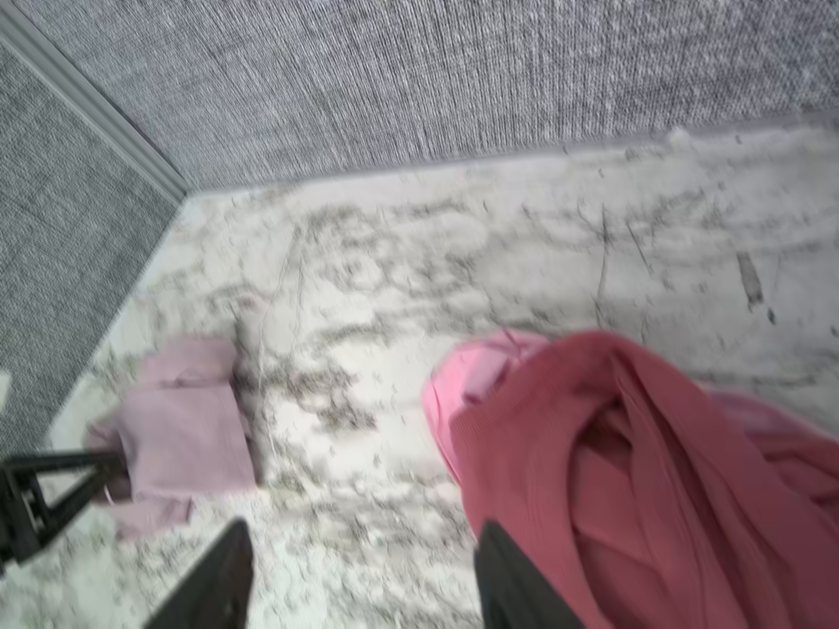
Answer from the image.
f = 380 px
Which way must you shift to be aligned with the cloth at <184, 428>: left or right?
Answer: left
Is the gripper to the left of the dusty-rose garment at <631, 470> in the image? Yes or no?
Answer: yes
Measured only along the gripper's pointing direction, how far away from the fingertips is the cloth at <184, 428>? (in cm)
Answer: 24 cm
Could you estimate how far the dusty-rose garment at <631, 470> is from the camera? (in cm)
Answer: 19 cm
